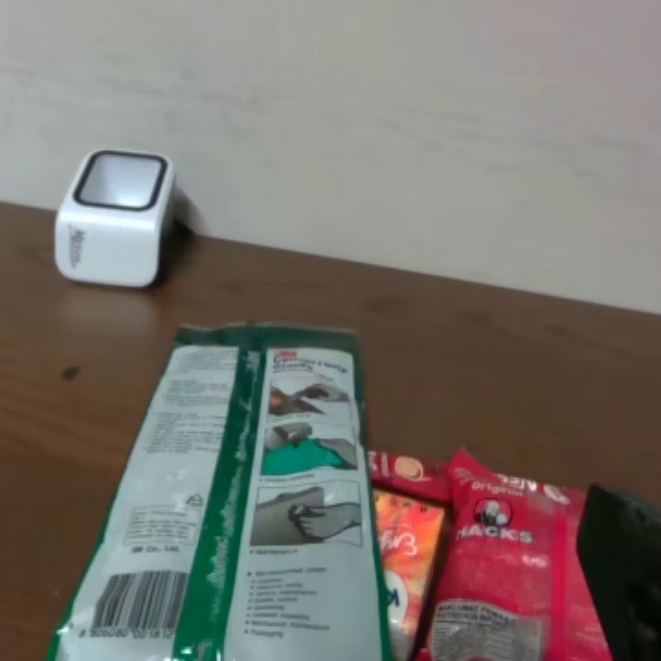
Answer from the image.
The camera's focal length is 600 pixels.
> For the white scanner at 114,213 and the green packet at 232,577, which is farther from the camera?
white scanner
> Ignore everything else; how wide is the white scanner at 114,213 (mm)?
94
